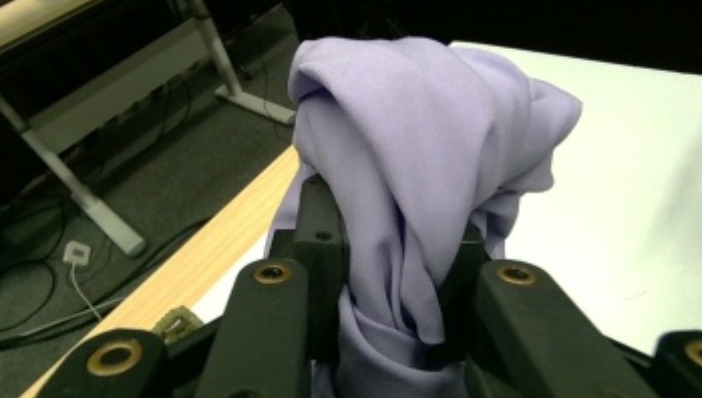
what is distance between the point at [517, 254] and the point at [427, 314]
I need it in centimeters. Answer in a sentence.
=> The point at [517, 254] and the point at [427, 314] are 35.4 centimeters apart.
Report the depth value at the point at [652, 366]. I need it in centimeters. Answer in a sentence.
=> From the lens, the point at [652, 366] is about 6.5 centimeters away.
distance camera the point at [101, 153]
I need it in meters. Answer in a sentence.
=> The estimated depth of the point at [101, 153] from the camera is 1.839 meters.
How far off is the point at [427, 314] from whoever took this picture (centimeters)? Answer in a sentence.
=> The depth of the point at [427, 314] is 8.3 centimeters.
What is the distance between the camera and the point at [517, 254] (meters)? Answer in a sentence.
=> Relative to the camera, the point at [517, 254] sits at a depth of 0.408 meters.
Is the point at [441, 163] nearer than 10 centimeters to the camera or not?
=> yes
